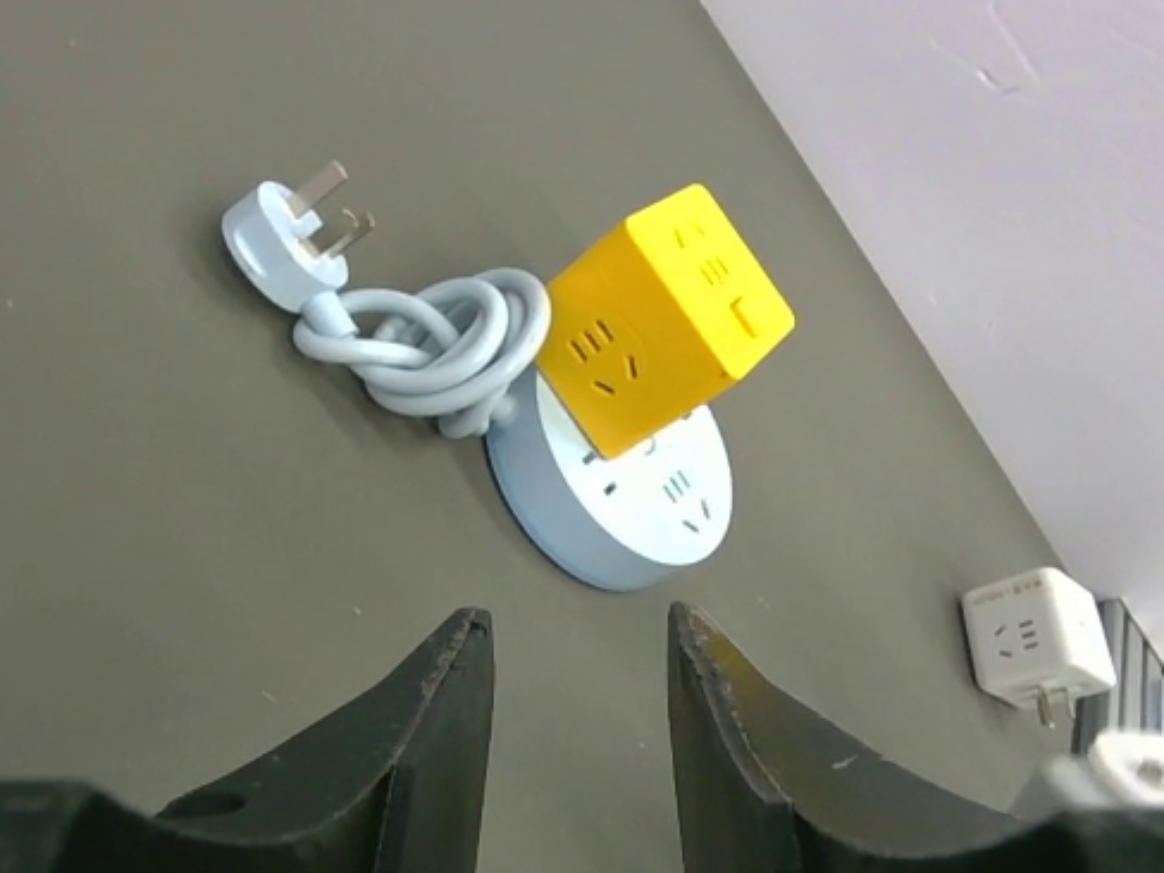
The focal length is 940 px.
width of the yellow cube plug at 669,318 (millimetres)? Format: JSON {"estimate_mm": 81}
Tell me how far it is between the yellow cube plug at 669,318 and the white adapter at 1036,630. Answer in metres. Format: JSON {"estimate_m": 0.335}
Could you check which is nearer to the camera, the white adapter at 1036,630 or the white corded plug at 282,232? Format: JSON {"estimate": "white corded plug"}
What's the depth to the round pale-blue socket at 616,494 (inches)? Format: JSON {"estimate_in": 12.6}
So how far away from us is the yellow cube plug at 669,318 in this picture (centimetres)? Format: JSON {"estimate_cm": 28.3}
